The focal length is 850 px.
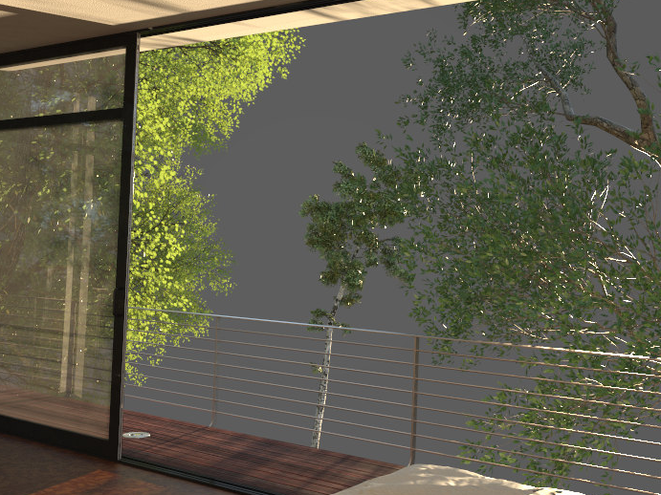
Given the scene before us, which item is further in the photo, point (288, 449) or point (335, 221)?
point (335, 221)

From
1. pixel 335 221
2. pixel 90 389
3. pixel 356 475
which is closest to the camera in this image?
pixel 356 475

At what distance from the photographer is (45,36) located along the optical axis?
515 centimetres

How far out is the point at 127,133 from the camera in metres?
5.02

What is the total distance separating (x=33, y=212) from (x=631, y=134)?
5295mm

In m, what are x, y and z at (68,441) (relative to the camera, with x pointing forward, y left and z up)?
(5.28, 1.57, -1.17)

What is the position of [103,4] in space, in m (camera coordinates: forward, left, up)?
(4.12, 1.07, 1.16)

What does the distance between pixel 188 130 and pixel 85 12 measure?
11.0m

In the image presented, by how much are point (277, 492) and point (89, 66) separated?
279cm

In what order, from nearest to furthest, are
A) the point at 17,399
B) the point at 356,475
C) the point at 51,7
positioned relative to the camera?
1. the point at 51,7
2. the point at 356,475
3. the point at 17,399

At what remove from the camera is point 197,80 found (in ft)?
38.3

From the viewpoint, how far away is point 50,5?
4.10 m

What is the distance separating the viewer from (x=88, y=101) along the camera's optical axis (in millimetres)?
5273

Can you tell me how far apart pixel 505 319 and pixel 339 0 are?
732 centimetres

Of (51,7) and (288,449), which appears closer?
(51,7)

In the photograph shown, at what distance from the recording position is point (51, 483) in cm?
454

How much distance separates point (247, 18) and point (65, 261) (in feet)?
6.35

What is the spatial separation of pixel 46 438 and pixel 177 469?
3.59 feet

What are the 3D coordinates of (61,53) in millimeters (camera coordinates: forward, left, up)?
(5448, 1675, 1217)

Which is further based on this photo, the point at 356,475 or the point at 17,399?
the point at 17,399

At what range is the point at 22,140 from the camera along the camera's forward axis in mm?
5691

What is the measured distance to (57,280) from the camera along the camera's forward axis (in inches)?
213

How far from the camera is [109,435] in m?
5.04
